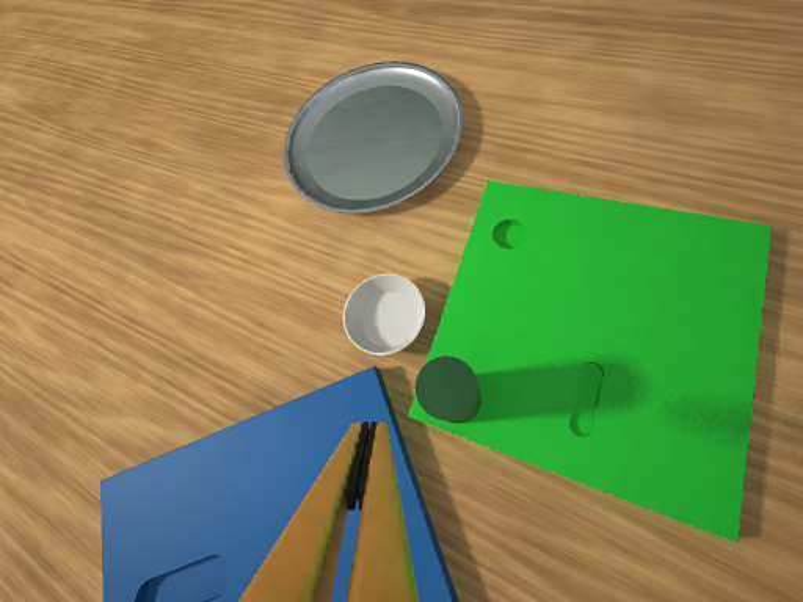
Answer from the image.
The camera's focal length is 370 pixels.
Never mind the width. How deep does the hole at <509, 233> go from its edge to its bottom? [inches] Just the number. 0.3
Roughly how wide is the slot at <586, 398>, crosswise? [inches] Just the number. 0.4
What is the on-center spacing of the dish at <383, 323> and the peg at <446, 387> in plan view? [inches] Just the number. 2.5
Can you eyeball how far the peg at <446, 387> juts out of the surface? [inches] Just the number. 2.3
